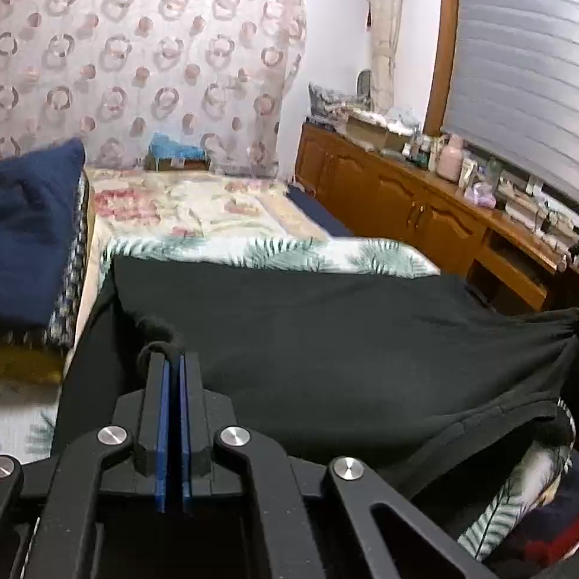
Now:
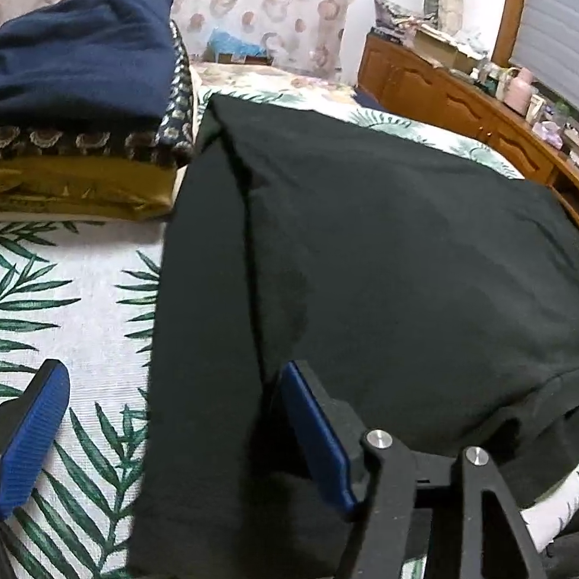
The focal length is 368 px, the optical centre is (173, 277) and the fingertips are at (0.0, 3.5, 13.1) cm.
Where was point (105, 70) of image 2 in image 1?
[9, 279]
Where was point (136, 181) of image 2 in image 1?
[35, 364]
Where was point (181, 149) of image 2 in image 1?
[64, 344]
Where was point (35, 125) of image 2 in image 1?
out of view
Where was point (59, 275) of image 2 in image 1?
out of view
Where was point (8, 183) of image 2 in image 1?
out of view
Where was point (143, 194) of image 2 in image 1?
[41, 372]
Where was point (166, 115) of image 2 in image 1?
[53, 314]
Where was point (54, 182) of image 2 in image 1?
out of view
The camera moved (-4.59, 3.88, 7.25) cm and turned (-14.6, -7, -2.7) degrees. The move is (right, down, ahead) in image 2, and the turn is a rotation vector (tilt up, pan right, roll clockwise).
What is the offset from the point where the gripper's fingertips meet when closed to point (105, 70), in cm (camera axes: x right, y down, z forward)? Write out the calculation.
In image 1: (9, 279)
Lens distortion: too large to triangulate
Estimated depth ≈ 15.9 cm
Right of the camera ≈ -3.4 cm
Down from the camera ≈ -10.2 cm
From the fingertips = (right, down, depth) − fingertips = (-3.4, -10.2, 15.9) − (0.0, 3.5, 13.1) = (-3.4, -13.7, 2.8) cm
If I closed now, would that point be between the fingertips? no
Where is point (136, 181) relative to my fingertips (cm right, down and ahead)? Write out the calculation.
In image 1: (35, 364)
Lens distortion: too large to triangulate
Estimated depth ≈ 16.9 cm
Right of the camera = (x − centre x) × depth ÷ focal length = (136 − 173) × 16.9 ÷ 368 = -1.7 cm
Down from the camera = (y − centre y) × depth ÷ focal length = (181 − 277) × 16.9 ÷ 368 = -4.4 cm
From the fingertips = (right, down, depth) − fingertips = (-1.7, -4.4, 16.9) − (0.0, 3.5, 13.1) = (-1.7, -7.9, 3.8) cm
If I closed now, would that point be between the fingertips? no
